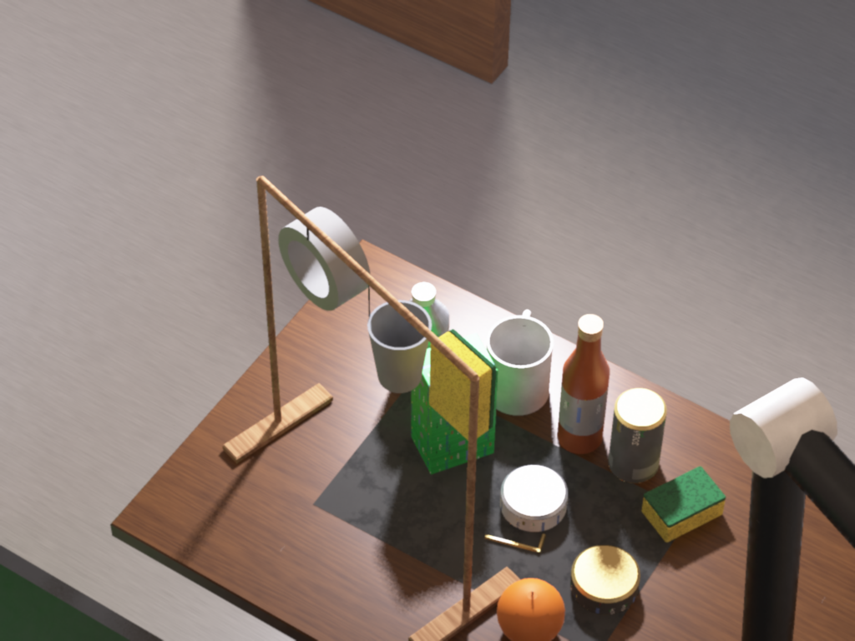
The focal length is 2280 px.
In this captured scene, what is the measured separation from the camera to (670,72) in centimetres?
458.8

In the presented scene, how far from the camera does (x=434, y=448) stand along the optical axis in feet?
9.517

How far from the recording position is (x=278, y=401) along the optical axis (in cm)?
294.5

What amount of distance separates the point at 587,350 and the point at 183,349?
145.4cm

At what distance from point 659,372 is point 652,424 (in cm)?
126.4

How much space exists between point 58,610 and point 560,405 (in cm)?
71.9

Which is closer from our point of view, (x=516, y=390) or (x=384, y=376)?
(x=384, y=376)

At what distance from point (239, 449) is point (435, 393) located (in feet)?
1.607

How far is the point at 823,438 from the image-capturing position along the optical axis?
2253mm

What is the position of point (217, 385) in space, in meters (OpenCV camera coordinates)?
(-0.375, 0.116, 4.076)

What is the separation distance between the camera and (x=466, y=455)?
9.651 feet

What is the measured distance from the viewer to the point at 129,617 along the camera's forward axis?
376.8cm

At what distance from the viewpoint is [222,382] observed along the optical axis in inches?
160.63

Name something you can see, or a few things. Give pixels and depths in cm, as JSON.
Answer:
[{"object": "hex key", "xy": [519, 545], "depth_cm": 286.8}, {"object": "cup", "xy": [398, 346], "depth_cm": 264.2}]

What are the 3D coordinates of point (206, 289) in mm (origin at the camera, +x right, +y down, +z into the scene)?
(-409, -58, 4218)

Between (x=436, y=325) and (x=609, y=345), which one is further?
(x=609, y=345)

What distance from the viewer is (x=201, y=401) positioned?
13.299ft
